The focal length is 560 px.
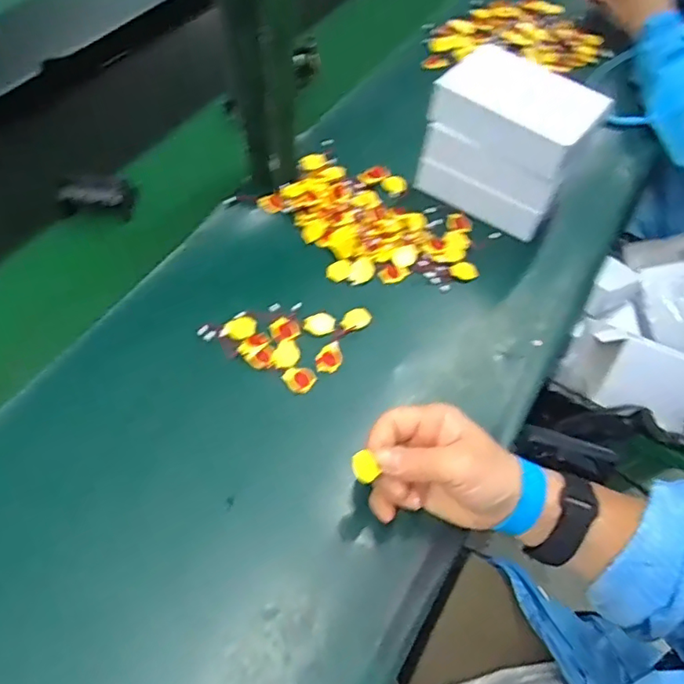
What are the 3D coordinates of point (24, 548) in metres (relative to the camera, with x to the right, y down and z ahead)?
(-0.221, 0.144, 0.388)

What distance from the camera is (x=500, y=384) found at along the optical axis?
477 mm

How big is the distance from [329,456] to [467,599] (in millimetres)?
310

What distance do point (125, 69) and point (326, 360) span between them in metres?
0.567

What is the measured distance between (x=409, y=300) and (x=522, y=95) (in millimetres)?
212

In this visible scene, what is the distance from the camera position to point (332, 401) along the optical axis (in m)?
0.473

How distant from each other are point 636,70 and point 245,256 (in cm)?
62.0

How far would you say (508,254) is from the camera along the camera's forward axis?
22.58 inches

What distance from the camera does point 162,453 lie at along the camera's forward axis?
434mm

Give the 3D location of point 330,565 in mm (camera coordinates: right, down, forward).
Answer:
(-8, 163, 408)

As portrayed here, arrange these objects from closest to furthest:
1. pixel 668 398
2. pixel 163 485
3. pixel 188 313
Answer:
pixel 163 485 < pixel 188 313 < pixel 668 398

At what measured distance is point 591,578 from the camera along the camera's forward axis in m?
0.392

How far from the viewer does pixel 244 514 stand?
0.421 metres

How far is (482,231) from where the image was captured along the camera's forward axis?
593 mm

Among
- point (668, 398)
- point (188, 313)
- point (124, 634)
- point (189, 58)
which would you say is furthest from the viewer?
point (189, 58)

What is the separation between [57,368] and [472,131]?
0.421 meters

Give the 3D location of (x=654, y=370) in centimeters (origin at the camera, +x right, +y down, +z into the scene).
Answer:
(36.0, 3.3, 64.3)

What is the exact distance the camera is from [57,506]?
0.401 m

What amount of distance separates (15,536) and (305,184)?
0.401 meters

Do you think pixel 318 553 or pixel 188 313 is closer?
pixel 318 553

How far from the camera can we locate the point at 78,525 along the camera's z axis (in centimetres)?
40.1

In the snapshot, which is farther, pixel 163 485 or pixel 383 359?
pixel 383 359

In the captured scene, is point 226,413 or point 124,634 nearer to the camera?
point 124,634
